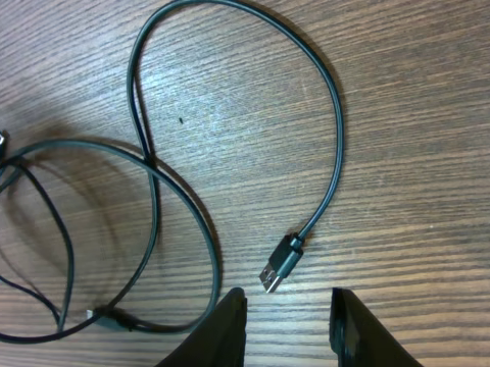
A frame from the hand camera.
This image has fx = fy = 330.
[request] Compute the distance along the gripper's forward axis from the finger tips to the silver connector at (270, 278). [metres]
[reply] roughly 0.074 m
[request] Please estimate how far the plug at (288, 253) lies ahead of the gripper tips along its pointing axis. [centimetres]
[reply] roughly 6.9 cm
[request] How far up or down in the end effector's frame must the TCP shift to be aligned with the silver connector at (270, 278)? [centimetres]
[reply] 5.5 cm down
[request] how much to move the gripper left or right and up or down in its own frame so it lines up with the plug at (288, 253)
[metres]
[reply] 0.003 m to the left / 0.034 m down
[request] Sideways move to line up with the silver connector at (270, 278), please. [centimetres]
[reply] 1.3 cm to the left
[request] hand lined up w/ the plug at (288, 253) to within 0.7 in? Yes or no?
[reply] no
